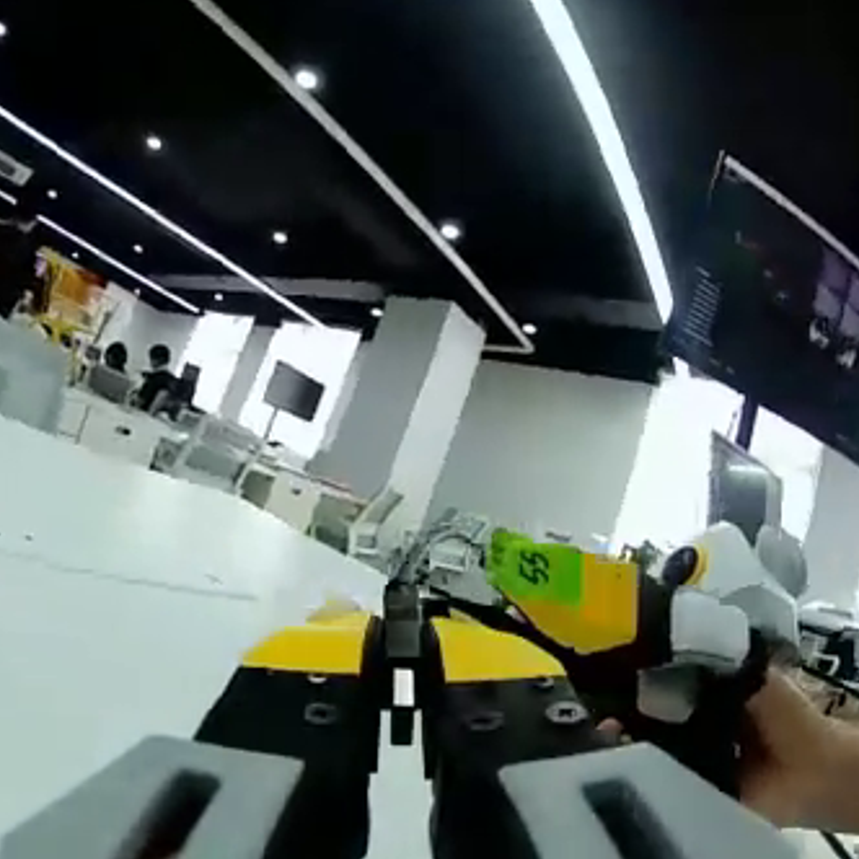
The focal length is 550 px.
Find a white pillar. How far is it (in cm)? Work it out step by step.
Position in the image: (402, 415)
Edges: (355, 383), (455, 426)
Size in pixels = sqrt((455 - 355)^2 + (426 - 383)^2) = 109 px
True size: about 95.4 cm
Depth = focal length * true size / size in pixels = 550 * 95.4 / 109 = 481.4 cm
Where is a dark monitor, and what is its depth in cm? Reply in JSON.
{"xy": [780, 316], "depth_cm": 75.2}
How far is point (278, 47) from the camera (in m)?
2.762
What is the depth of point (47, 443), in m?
0.767
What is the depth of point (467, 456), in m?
5.502
